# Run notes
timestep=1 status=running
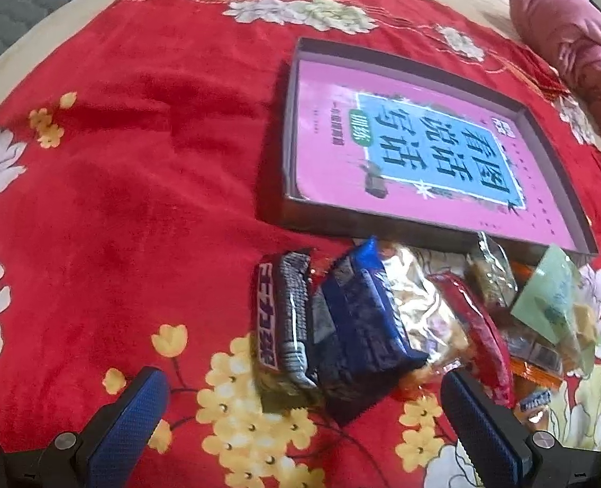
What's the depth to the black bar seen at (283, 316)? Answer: Somewhere near 14.6 cm.
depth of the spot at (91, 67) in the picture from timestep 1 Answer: Close to 24.3 cm.
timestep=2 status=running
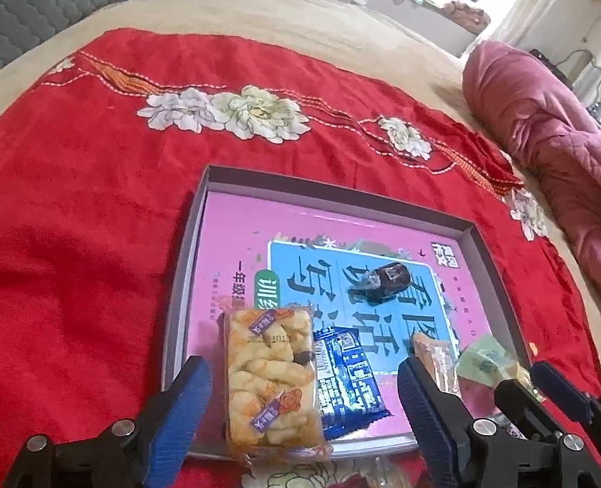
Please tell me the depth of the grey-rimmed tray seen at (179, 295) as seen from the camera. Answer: Somewhere near 19.4 cm.
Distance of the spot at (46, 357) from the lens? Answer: 15.2 cm.
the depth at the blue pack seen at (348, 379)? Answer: That's 19.0 cm.
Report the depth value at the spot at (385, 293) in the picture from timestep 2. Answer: Estimated at 25.2 cm.
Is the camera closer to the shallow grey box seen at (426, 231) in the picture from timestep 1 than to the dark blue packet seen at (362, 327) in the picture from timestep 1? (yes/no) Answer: no
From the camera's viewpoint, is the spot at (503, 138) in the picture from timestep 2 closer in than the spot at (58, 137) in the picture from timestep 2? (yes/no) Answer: no
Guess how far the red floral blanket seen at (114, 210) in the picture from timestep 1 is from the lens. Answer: Around 18.2 cm.
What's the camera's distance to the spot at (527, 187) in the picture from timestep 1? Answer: Close to 27.8 cm.
